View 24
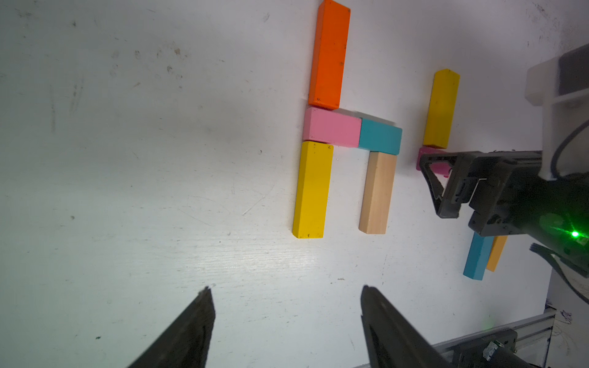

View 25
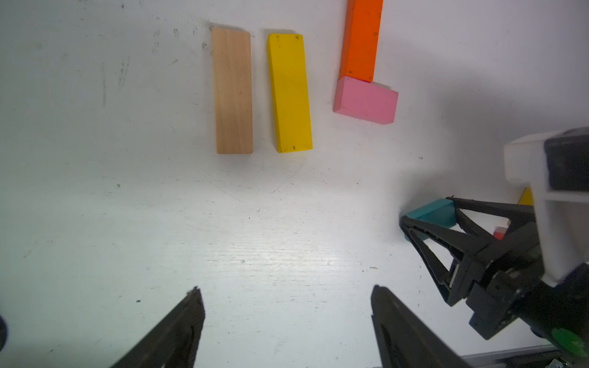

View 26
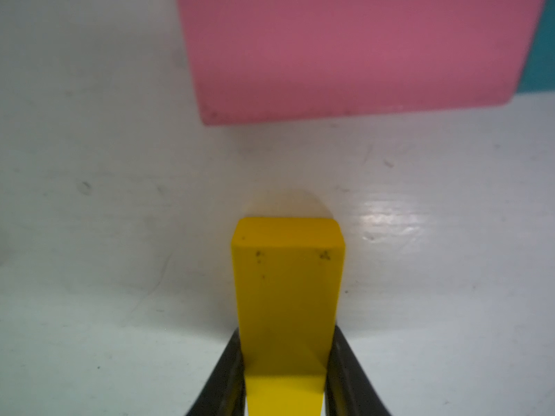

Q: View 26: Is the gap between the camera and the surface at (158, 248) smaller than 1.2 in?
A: No
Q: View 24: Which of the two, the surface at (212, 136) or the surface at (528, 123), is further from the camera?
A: My answer is the surface at (528, 123).
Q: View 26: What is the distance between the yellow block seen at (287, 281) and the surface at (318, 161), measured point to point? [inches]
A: ~1.2 in
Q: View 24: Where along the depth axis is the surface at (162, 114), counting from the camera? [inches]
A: The depth is 6.3 in.
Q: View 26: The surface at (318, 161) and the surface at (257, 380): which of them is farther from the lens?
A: The surface at (257, 380) lies farther out.
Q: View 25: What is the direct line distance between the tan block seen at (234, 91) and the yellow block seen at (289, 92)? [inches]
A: Just about 1.8 in.
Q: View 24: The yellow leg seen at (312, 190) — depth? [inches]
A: It's roughly 7.9 in from the lens.
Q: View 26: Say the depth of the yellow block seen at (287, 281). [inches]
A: The yellow block seen at (287, 281) sits about 2.5 in away.
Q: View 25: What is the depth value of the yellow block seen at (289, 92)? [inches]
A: Approximately 6.8 in.
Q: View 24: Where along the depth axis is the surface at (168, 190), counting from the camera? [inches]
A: Approximately 6.6 in.
